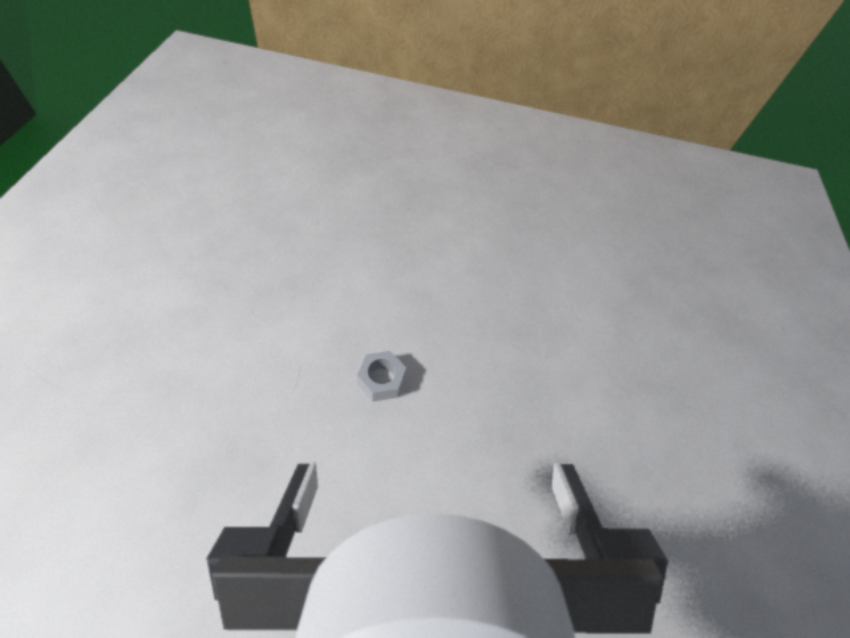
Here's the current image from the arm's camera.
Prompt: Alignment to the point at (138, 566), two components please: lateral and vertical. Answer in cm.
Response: 14.2 cm left, then 8.4 cm down.

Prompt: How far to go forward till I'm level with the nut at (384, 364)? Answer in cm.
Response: 13.2 cm.

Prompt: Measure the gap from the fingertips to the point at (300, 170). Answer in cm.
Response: 30.4 cm.

